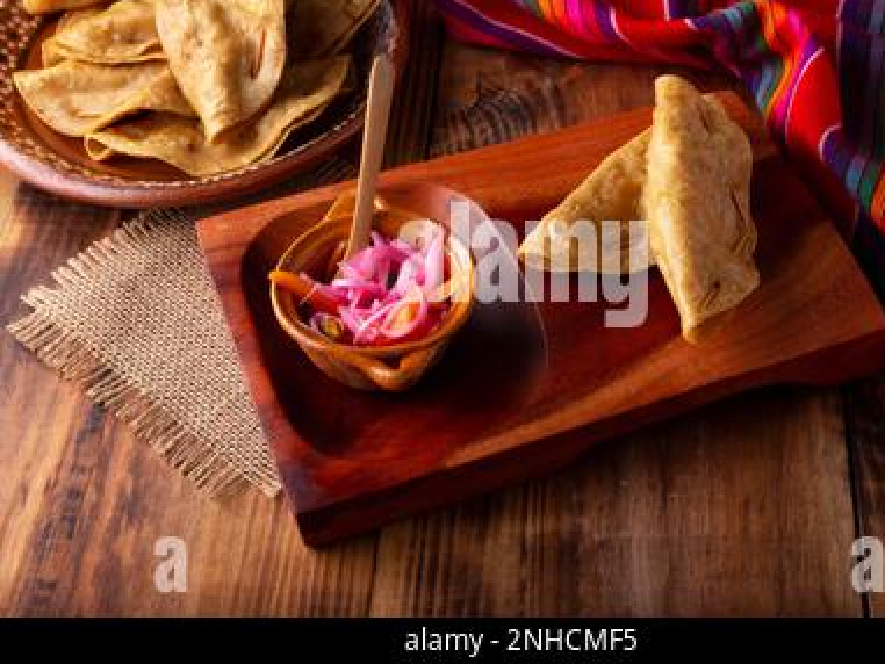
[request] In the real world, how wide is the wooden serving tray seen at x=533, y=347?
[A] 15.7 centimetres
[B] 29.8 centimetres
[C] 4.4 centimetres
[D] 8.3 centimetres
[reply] A
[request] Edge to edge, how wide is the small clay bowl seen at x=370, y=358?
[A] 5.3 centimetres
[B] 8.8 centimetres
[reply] B
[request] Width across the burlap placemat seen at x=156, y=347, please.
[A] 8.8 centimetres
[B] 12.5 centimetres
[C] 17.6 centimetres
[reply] C
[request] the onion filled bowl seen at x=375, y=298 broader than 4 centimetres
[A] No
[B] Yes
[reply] B
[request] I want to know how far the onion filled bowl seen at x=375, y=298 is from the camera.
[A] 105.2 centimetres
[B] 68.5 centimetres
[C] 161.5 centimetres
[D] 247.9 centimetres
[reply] A
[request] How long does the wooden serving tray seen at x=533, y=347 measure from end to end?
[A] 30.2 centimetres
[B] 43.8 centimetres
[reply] A
